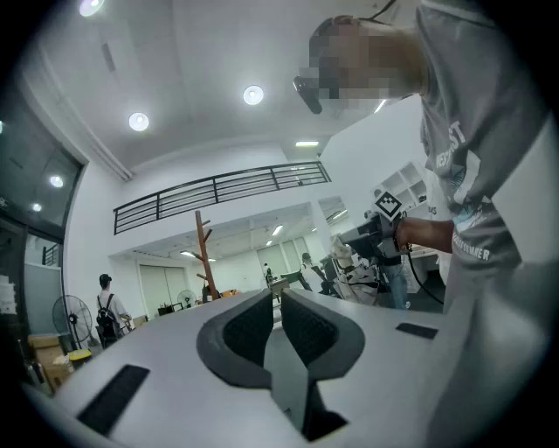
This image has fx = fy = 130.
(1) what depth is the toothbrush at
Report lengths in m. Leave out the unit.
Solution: Not found
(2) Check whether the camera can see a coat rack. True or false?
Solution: True
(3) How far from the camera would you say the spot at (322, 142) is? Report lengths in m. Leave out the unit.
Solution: 4.00
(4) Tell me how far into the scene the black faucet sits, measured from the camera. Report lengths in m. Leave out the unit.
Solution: Not in frame
